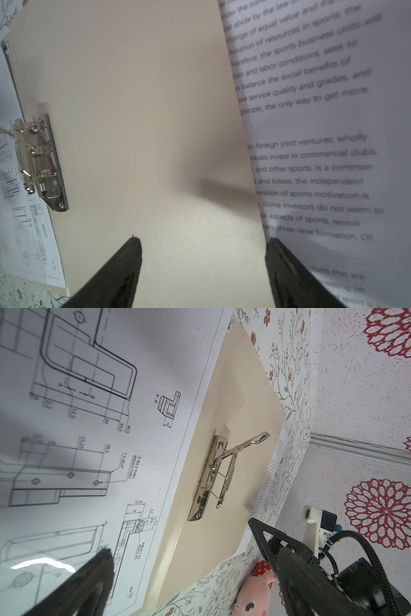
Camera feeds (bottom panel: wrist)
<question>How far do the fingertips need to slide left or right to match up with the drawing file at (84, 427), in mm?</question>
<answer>Left by 63 mm</answer>
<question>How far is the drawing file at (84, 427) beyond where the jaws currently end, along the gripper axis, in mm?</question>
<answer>36 mm</answer>
